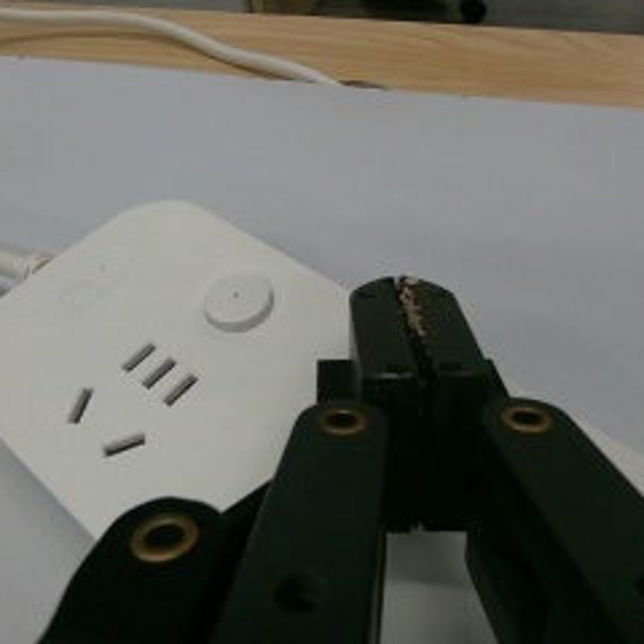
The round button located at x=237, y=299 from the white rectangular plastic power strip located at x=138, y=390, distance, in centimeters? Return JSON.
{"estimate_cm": 2.7}

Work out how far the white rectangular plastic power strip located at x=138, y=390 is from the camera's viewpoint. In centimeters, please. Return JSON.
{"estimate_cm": 11.2}

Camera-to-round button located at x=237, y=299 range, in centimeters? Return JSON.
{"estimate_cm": 12.1}

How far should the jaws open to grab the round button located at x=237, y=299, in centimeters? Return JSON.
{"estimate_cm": 1.4}

